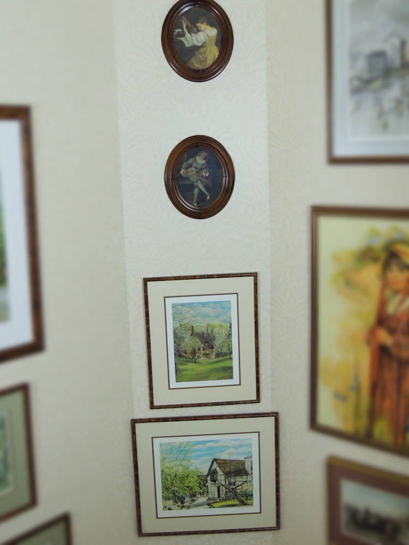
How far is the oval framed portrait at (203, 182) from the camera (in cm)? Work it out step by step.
Edges: (199, 135), (199, 219)
Real size ≈ 25.6 cm
Size in pixels = 219 - 135 = 84 px
Focal length ≈ 680 px
Depth = focal length * real size / size in pixels = 680 * 25.6 / 84 = 207.2 cm
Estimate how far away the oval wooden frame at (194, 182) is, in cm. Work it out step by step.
Edges: (199, 135), (199, 219)
Real size ≈ 25.6 cm
Size in pixels = 219 - 135 = 84 px
Depth = focal length * real size / size in pixels = 680 * 25.6 / 84 = 207.2 cm
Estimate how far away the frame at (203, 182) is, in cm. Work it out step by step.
Edges: (199, 135), (199, 219)
Real size ≈ 25.5 cm
Size in pixels = 219 - 135 = 84 px
Depth = focal length * real size / size in pixels = 680 * 25.5 / 84 = 206.4 cm
